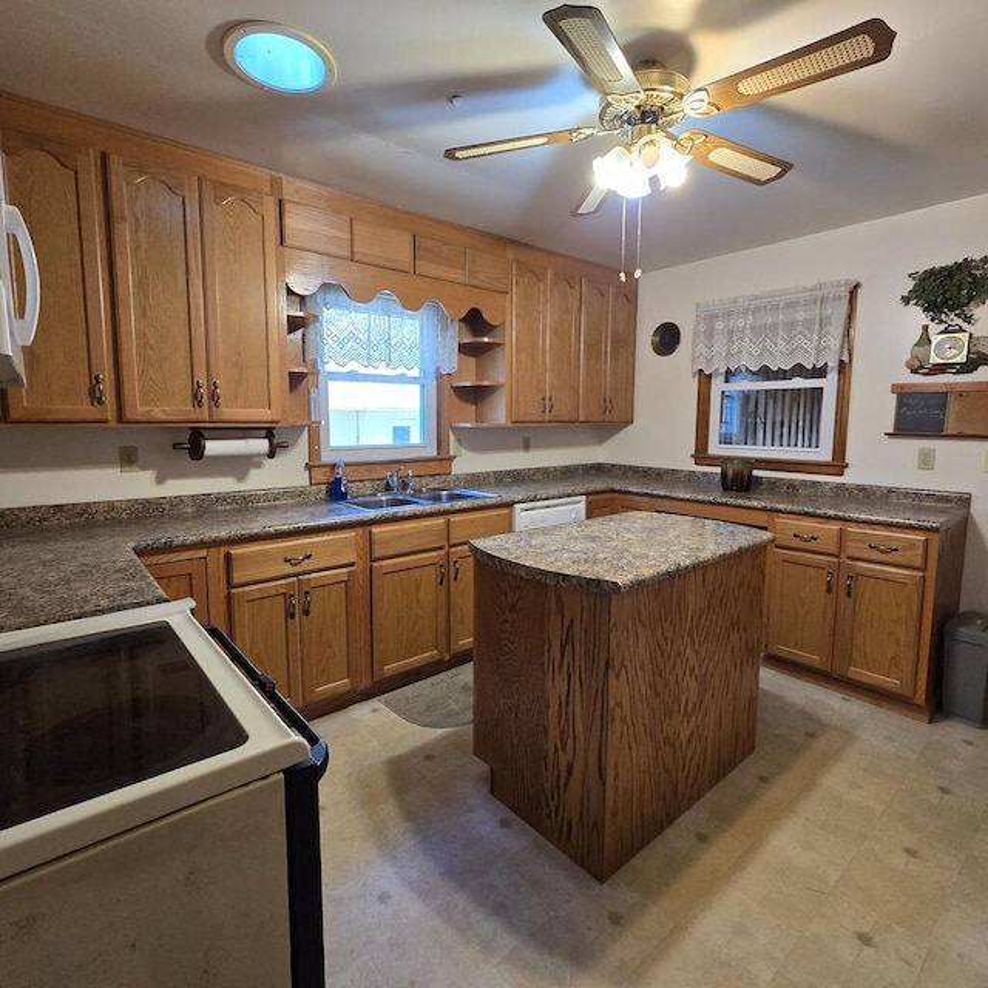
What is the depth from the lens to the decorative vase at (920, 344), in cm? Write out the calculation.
Edges: (922, 325), (918, 369)
Physical size across the line of sight ≈ 22.8 cm
Apparent size = √((922 − 918)² + (369 − 325)²) = 44 px
Focal length ≈ 570 px
Depth = focal length × physical size ÷ apparent size = 570 × 22.8 ÷ 44 = 295.4 cm
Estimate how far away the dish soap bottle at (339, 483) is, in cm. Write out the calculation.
Edges: (337, 459), (341, 501)
Physical size across the line of sight ≈ 22.5 cm
Apparent size = √((341 − 337)² + (501 − 459)²) = 42 px
Depth = focal length × physical size ÷ apparent size = 570 × 22.5 ÷ 42 = 305.4 cm
